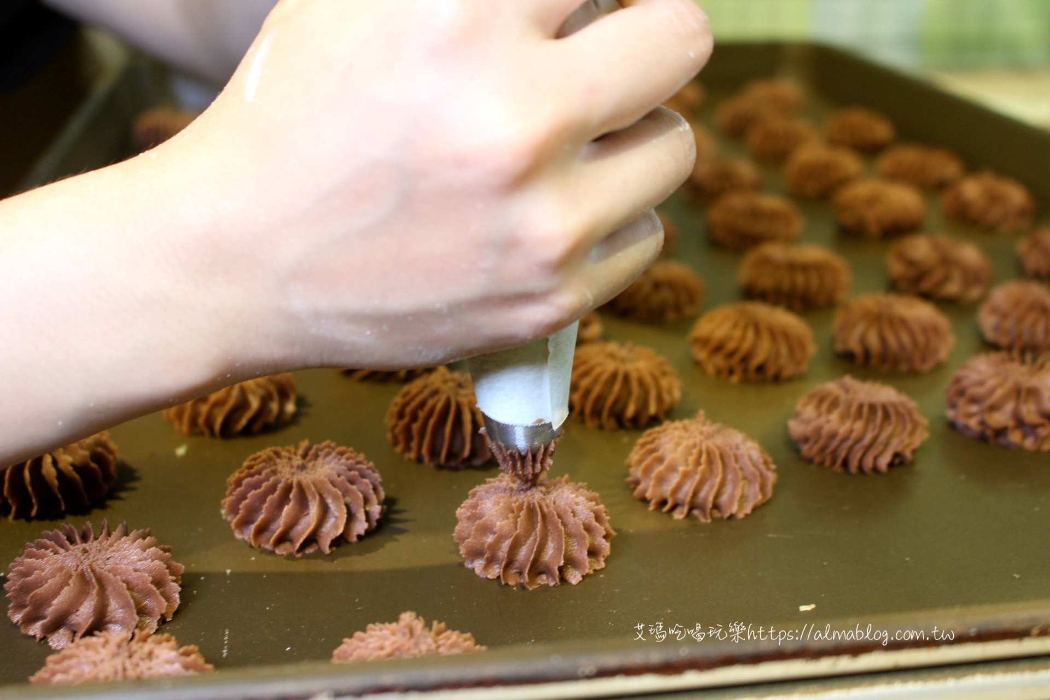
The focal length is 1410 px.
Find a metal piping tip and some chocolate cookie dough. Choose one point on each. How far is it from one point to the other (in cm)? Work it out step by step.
Metal piping tip: at (521, 435), depth: about 36.3 cm
Chocolate cookie dough: at (120, 660), depth: about 33.1 cm
Difference in the image plane: about 10.7 cm
Depth difference = 36.3 - 33.1 = 3.2 cm
Straight-line distance = sqrt(difference in the image plane^2 + depth difference^2) = sqrt(10.7^2 + 3.2^2) = 11.2 cm
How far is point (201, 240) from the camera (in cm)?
32.4
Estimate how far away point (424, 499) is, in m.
0.419
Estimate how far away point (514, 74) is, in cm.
30.9
